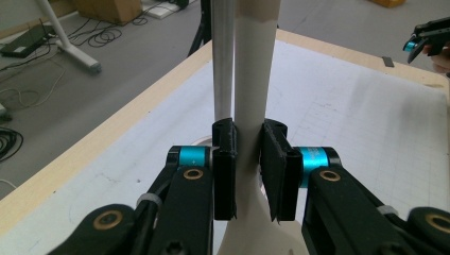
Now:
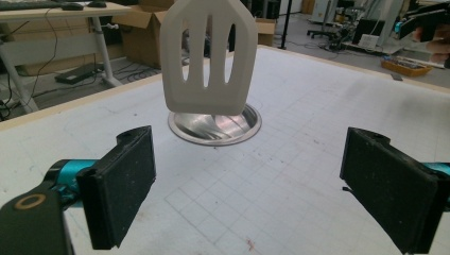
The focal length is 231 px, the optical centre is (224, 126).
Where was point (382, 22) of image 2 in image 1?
out of view
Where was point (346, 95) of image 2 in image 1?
[344, 107]
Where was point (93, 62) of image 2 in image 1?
[40, 24]
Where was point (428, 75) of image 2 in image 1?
[405, 4]
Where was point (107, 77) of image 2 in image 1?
[64, 45]
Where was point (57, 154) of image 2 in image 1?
out of view
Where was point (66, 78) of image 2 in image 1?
[13, 51]
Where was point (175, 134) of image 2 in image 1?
hidden
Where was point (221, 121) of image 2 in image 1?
hidden
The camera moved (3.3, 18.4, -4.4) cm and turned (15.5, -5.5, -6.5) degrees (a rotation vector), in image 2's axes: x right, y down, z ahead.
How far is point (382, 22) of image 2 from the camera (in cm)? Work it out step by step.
In image 1: out of view, so can't triangulate
Depth ≈ 308.8 cm
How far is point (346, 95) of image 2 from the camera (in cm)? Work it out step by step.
In image 1: (344, 107)
Lens distortion: small
With the camera's turn undone = (344, 107) rotated by (-15.5, 5.5, 6.5) degrees = (375, 187)
Parallax in y = 187 − 95 = 92 px
Pixels from centre = 187 − 126 = 61 px
Depth = (focal length × move down − pixels from centre × move ahead) / parallax = (231 × 18.4 − 61 × (-4.4)) / 92 = (4250.4 − (-268.4)) / 92 = 4518.8 / 92 = 49.1 cm
